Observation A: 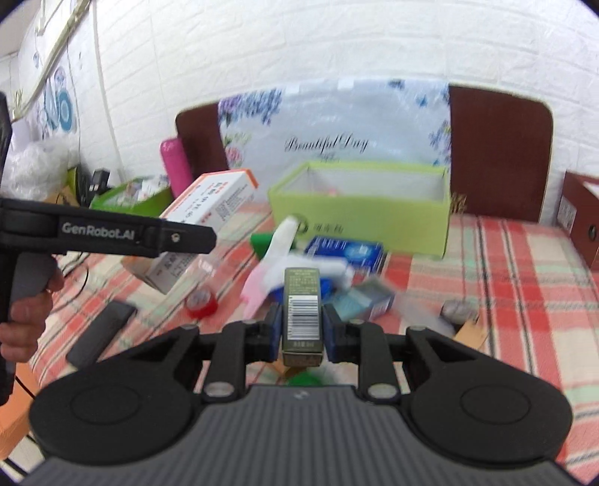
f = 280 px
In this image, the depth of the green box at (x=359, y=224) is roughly 397mm.
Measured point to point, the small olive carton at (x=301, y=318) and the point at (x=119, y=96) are 973mm apart.
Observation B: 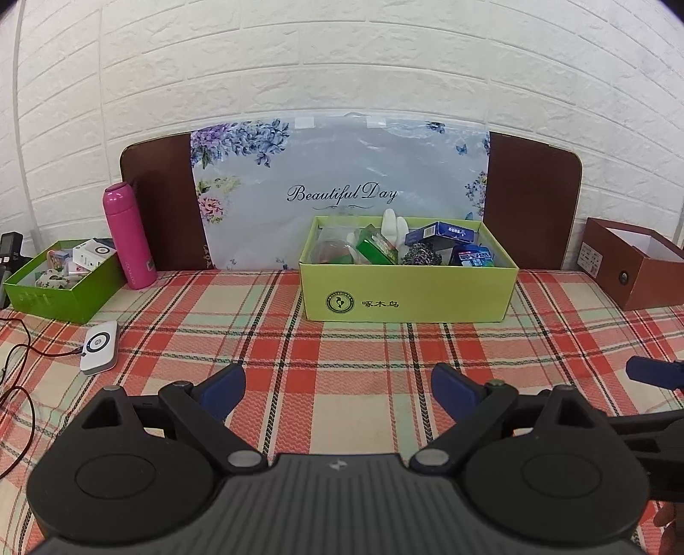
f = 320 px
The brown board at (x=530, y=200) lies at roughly 472mm from the camera.
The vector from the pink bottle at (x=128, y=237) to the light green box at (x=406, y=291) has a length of 465mm.
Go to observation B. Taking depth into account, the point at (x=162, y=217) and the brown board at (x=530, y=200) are 664mm apart.
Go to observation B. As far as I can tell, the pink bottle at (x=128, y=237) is 462mm from the camera.
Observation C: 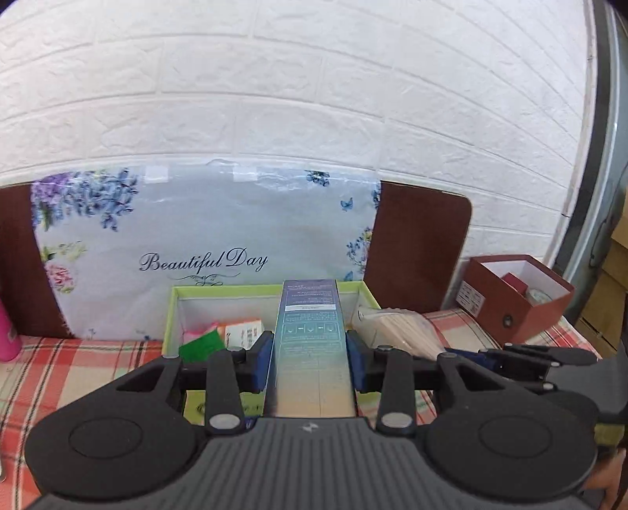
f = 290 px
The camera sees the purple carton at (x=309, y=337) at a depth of 134mm.
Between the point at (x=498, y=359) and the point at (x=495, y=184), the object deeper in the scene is the point at (x=495, y=184).
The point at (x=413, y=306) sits 530mm from the camera.
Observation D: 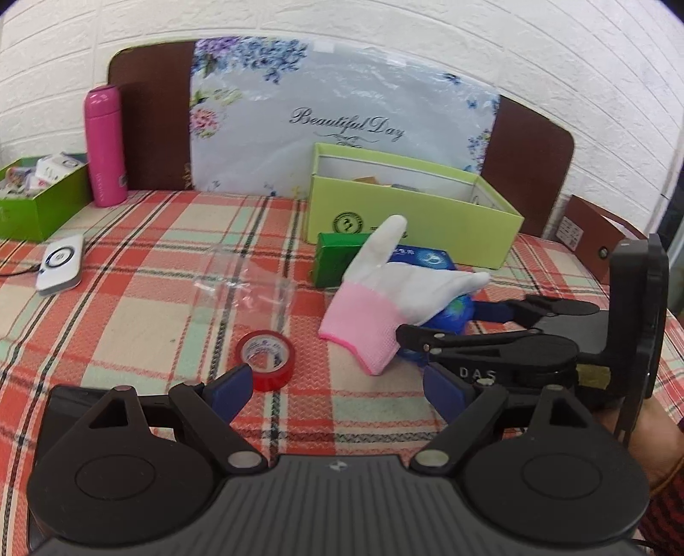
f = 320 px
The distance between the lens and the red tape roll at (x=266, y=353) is 236mm.
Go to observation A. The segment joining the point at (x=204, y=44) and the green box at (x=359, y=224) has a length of 553mm.
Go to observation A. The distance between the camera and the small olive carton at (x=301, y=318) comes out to 129mm.
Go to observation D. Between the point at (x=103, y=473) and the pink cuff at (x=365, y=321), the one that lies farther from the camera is the pink cuff at (x=365, y=321).
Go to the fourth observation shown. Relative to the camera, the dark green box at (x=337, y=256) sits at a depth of 292mm.
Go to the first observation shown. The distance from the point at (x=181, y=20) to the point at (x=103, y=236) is 710mm.
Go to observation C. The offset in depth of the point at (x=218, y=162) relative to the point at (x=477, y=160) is -116mm.
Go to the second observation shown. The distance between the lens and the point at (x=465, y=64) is 381mm.
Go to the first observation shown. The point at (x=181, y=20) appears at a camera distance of 485mm.
